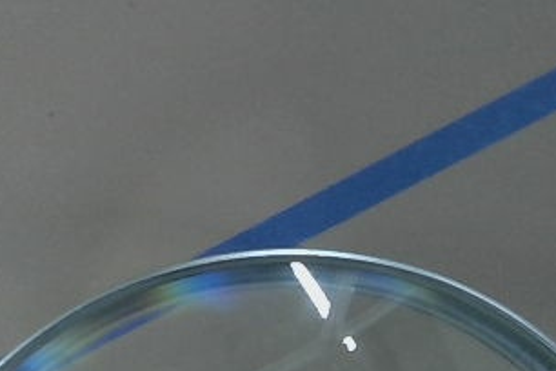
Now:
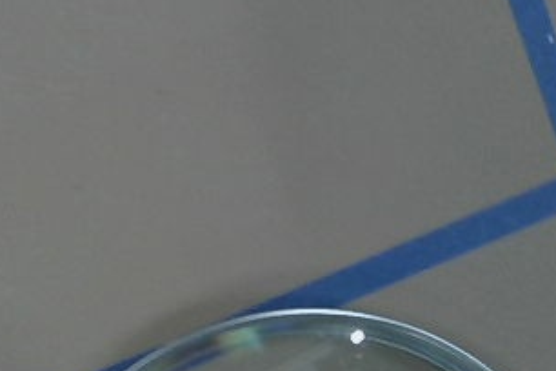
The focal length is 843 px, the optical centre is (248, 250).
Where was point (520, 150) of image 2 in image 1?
[540, 24]
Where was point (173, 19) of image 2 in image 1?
out of view
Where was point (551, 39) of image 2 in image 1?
out of view
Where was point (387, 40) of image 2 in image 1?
out of view
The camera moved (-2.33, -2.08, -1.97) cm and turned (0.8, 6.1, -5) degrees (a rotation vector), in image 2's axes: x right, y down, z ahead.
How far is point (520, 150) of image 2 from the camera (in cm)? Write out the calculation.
Match in image 1: (540, 24)
Lens distortion: small
Without the rotation = (540, 24) rotated by (-0.8, -6.1, 5) degrees = (459, 65)
Parallax in y = 65 - 150 = -85 px
Pixels from centre = 65 - 250 = -185 px
Depth = (focal length * move down - pixels from centre * move ahead) / parallax = (843 * (-2.08) - (-185) * (-1.97)) / (-85) = (-1753.44 - 364.45) / (-85) = -2117.89 / (-85) = 24.9 cm
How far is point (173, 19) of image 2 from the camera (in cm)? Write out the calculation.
Match in image 1: out of view, so can't triangulate
Depth by eye: about 23.7 cm
